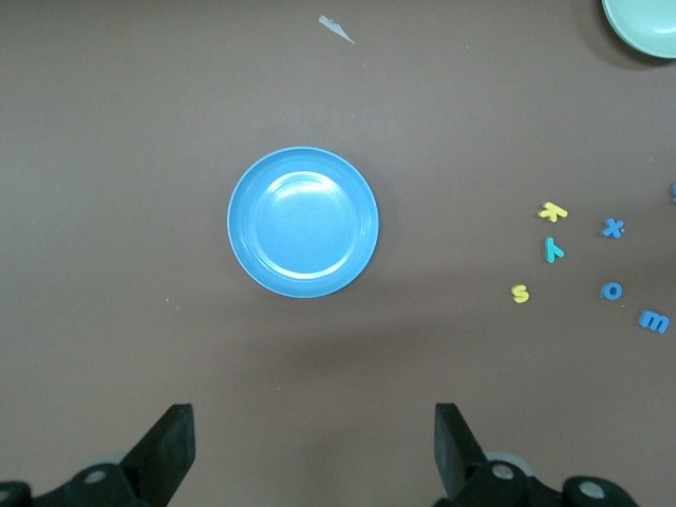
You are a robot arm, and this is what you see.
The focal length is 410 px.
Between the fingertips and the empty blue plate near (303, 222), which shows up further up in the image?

the empty blue plate near (303, 222)

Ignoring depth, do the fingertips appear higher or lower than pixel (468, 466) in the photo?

higher

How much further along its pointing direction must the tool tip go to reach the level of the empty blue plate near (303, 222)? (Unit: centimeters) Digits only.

39.3

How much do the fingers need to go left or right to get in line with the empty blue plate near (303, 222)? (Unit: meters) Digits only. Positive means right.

-0.041

